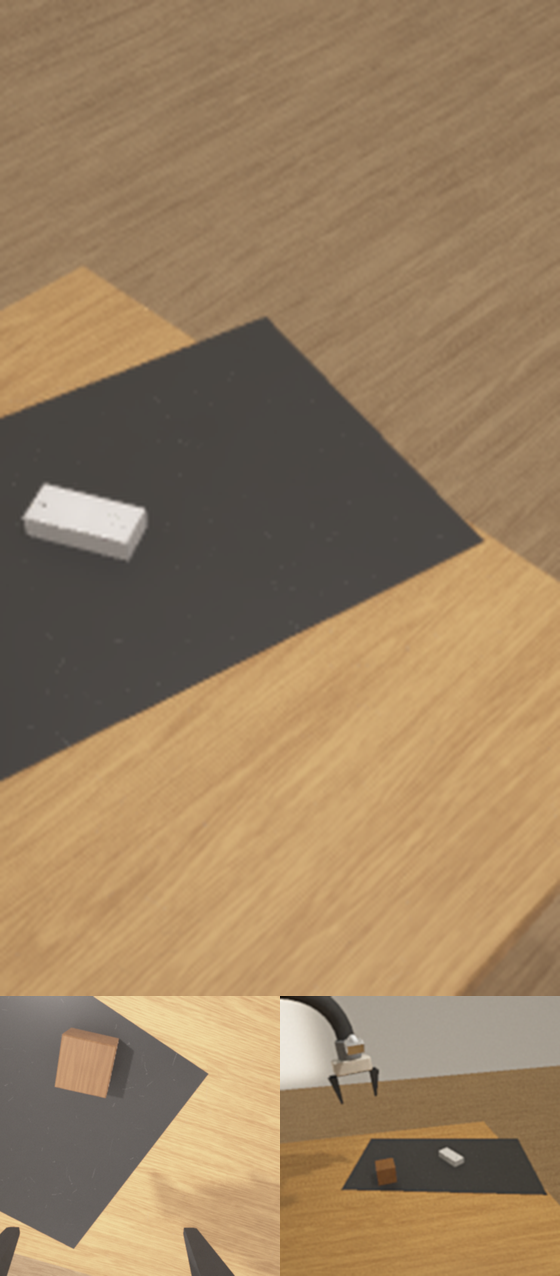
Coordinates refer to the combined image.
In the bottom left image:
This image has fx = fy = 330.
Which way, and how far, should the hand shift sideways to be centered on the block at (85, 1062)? Left: 2.5 cm
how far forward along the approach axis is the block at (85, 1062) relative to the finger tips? ~20.6 cm
